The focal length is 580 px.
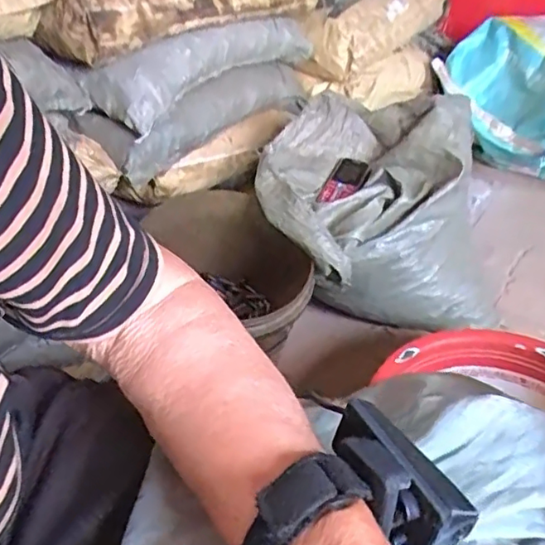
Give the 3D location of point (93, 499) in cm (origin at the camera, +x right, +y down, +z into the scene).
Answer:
(-11.3, 14.3, 36.4)

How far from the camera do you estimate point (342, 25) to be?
112.4 cm

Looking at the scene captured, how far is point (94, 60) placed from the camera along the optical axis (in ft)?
2.721

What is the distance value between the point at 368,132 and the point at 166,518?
793 millimetres

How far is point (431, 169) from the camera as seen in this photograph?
922 millimetres

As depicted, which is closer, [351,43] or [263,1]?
[263,1]

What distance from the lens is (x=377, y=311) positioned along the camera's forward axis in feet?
3.331

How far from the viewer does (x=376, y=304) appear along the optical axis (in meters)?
0.994

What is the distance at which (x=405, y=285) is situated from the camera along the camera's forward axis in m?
0.932

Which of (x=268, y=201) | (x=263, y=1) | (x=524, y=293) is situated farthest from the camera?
(x=524, y=293)

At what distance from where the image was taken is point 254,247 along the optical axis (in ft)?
2.900

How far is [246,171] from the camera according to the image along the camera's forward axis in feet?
3.574

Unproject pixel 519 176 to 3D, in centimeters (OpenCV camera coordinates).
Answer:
(61.9, -24.2, 144.7)

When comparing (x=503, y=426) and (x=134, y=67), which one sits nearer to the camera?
(x=503, y=426)

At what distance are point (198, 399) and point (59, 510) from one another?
14.9 centimetres

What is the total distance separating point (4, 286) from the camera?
0.852ft

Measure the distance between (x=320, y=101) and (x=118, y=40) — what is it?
1.160 ft

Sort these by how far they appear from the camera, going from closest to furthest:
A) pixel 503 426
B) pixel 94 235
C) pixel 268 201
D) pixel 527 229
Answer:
pixel 94 235 < pixel 503 426 < pixel 268 201 < pixel 527 229

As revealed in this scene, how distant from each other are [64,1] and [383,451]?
0.763 metres

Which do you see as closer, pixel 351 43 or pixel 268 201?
pixel 268 201

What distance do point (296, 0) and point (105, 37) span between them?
15.54 inches

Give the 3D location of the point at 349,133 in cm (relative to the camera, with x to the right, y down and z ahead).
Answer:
(12.9, -23.3, 97.2)

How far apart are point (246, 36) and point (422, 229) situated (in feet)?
1.508
